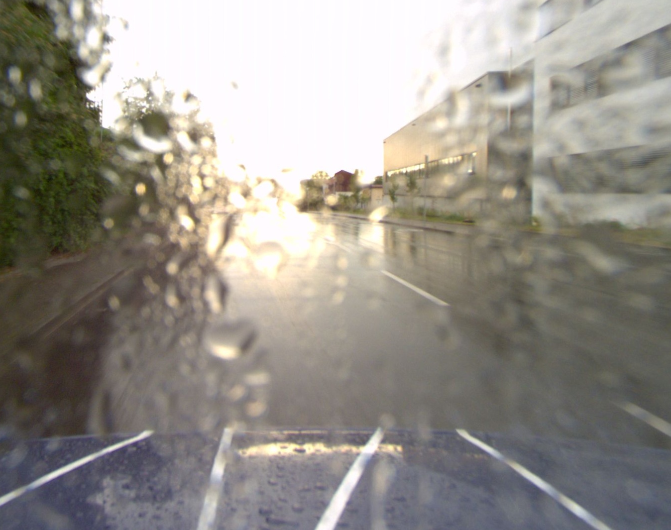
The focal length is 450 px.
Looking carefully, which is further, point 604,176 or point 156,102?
point 156,102

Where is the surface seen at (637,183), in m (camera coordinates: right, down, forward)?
(10.12, -3.05, 18.54)

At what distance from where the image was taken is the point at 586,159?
21160 millimetres

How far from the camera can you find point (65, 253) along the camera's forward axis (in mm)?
9981

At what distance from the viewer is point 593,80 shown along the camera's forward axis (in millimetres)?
20418

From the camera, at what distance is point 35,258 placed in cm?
816

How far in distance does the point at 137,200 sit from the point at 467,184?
862 inches

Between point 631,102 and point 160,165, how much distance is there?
1948 centimetres

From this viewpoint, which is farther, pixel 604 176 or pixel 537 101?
pixel 537 101

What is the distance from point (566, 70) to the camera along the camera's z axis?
71.7 ft

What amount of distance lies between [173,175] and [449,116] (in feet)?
68.9

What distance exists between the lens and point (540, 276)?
25410 mm

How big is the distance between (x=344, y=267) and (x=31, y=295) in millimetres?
6708

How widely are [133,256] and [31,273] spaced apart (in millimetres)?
3332

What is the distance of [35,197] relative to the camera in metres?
7.52

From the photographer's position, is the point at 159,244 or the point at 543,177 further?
the point at 543,177

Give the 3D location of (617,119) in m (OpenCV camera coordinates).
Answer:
(9.94, -5.52, 18.97)

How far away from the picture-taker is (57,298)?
6.45 metres

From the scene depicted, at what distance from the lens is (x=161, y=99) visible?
30.9 meters

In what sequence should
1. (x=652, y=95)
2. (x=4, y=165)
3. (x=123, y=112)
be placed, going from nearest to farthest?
(x=4, y=165), (x=652, y=95), (x=123, y=112)

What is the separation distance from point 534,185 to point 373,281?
60.4ft

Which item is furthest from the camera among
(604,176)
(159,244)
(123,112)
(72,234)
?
(123,112)

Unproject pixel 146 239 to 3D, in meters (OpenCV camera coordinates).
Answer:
(-7.09, -0.87, 15.76)
